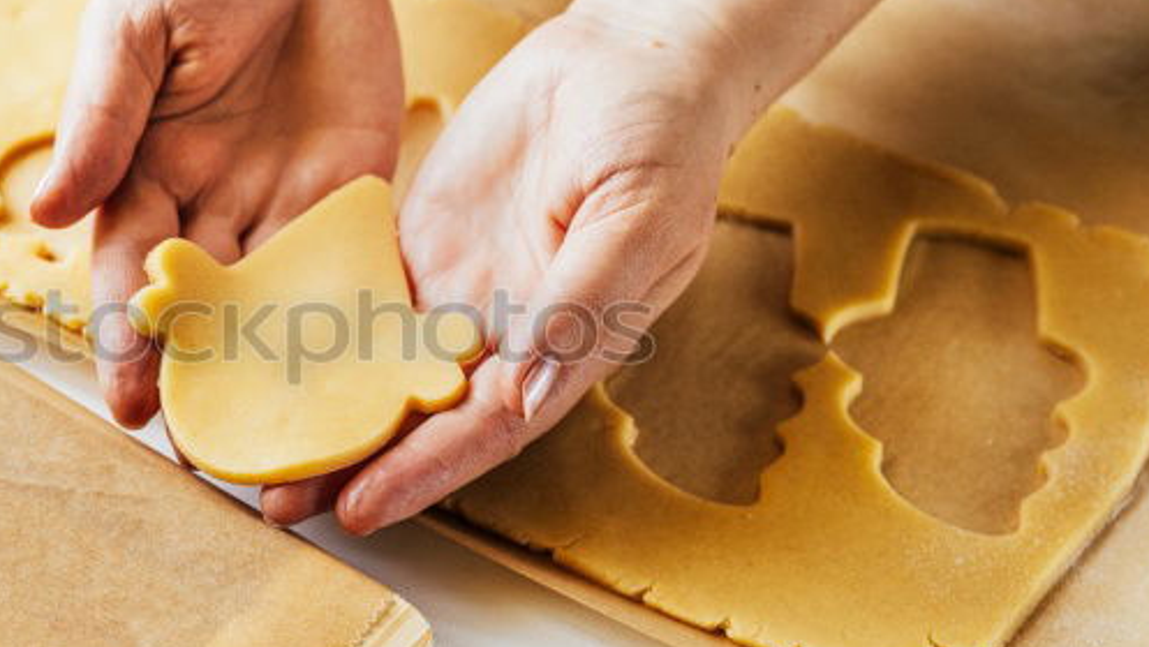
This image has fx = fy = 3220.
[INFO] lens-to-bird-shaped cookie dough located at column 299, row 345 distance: 67.2 centimeters
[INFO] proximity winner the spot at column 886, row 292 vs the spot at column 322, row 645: The spot at column 322, row 645
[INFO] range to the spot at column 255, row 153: 72.0 centimeters
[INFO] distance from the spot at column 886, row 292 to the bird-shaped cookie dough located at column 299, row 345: 13.9 centimeters
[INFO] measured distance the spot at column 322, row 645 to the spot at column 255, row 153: 14.1 centimeters
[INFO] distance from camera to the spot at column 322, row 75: 73.0 centimeters
